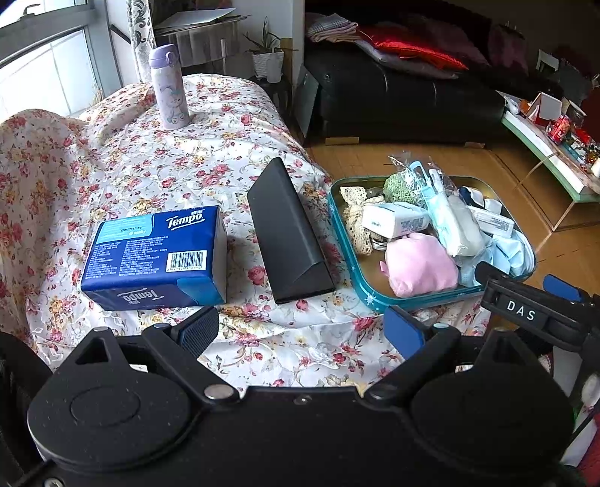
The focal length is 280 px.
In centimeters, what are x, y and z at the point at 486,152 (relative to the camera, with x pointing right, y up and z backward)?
(98.6, 49.3, -120.6)

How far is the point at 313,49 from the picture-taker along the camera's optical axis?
3.394ft

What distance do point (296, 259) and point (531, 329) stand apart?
196 millimetres

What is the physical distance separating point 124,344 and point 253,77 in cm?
122.8

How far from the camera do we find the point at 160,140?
18.38 inches

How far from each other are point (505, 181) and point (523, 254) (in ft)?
3.573

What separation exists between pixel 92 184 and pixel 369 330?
1.658 feet

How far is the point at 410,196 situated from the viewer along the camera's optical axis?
337mm

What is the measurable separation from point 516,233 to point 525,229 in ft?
2.654

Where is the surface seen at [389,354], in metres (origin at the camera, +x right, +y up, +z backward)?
(0.083, -0.104, -0.241)

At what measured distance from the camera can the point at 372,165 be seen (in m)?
1.050

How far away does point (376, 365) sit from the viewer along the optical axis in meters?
0.230

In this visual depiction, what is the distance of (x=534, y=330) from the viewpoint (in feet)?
0.367

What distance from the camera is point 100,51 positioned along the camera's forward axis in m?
0.806

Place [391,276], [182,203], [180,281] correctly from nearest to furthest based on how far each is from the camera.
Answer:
[180,281], [391,276], [182,203]

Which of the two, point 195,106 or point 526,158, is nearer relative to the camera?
point 195,106

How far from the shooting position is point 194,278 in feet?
0.736

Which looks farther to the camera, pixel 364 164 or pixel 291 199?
pixel 364 164

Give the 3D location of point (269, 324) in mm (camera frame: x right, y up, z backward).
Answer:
(-29, -71, -239)

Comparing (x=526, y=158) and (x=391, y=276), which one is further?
(x=526, y=158)

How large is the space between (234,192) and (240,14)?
102.2 centimetres

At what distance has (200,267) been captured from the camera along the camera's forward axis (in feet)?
0.748

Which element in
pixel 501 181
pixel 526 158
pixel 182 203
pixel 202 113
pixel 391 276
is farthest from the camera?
pixel 526 158
